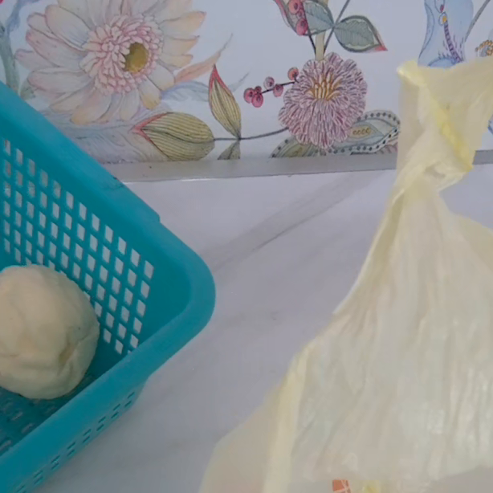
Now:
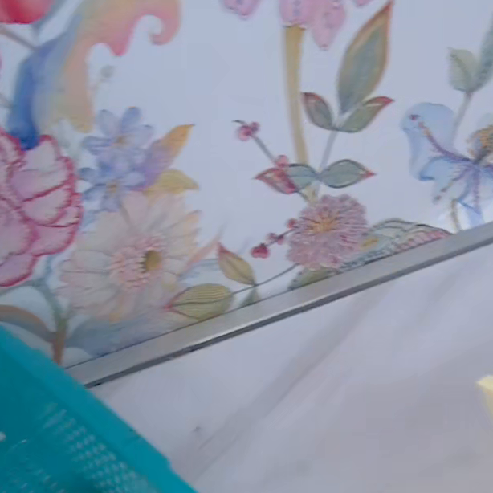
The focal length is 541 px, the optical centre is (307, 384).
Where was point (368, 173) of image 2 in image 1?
[380, 46]
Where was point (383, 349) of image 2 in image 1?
[369, 228]
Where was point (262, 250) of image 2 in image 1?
[256, 96]
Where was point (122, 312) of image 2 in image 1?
[87, 116]
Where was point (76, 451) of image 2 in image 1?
[22, 225]
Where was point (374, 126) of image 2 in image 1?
out of view
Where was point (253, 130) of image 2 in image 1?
out of view
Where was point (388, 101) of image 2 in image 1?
out of view
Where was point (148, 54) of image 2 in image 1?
out of view
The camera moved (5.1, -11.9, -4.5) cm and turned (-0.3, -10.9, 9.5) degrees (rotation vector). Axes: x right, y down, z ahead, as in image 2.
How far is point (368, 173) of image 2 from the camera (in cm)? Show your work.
In image 1: (380, 46)
Lens distortion: small, but non-square pixels can throw off triangulation
Depth: about 52.5 cm
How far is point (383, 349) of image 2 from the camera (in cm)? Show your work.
In image 1: (369, 228)
Lens distortion: small, but non-square pixels can throw off triangulation
Depth: about 51.7 cm
